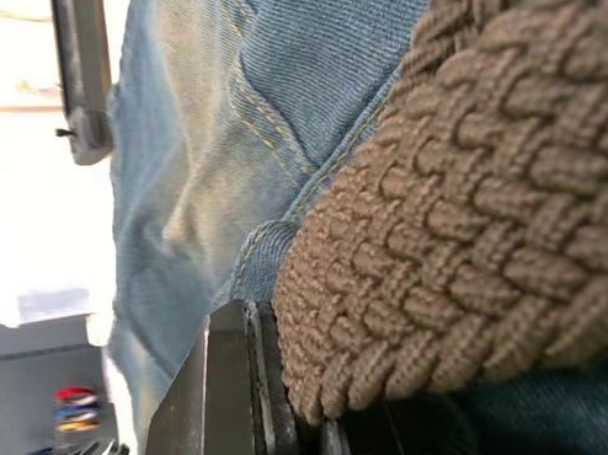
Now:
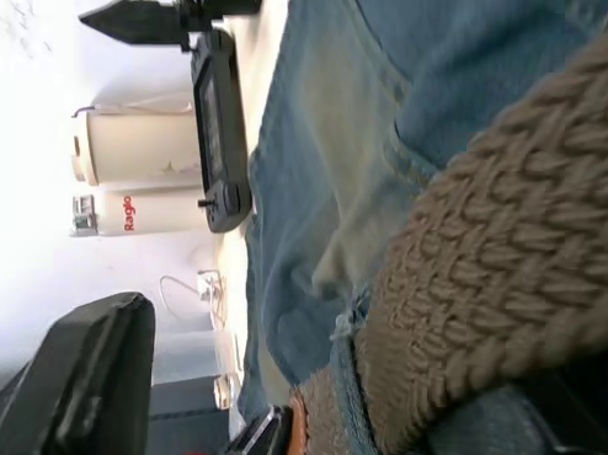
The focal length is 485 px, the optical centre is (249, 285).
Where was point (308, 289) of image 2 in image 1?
[159, 247]
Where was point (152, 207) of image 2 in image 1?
[5, 129]
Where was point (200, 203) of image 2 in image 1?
[58, 132]
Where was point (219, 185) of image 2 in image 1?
[80, 113]
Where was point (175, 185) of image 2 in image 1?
[33, 104]
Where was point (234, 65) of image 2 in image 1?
out of view
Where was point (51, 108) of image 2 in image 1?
out of view
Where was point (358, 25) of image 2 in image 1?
out of view
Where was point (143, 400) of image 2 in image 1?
on the gripper
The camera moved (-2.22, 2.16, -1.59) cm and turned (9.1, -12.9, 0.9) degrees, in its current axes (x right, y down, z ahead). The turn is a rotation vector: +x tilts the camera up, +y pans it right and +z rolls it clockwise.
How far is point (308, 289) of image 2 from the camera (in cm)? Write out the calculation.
Match in image 1: (159, 247)
Lens distortion: small
With the camera's turn undone = (159, 247) rotated by (-9.1, 12.9, -0.9) degrees = (269, 325)
Shift in x = 269 − 308 = -39 px
Pixels from centre = 269 − 249 = 20 px
Depth = (focal length × move right − pixels from centre × move ahead) ÷ shift = (485 × (-2.22) − 20 × (-1.59)) ÷ (-39) = (-1076.7 − (-31.8)) ÷ (-39) = -1044.9 ÷ (-39) = 26.8 cm
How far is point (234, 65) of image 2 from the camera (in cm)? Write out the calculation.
Match in image 1: out of view, so can't triangulate
Depth by eye ≈ 51.9 cm
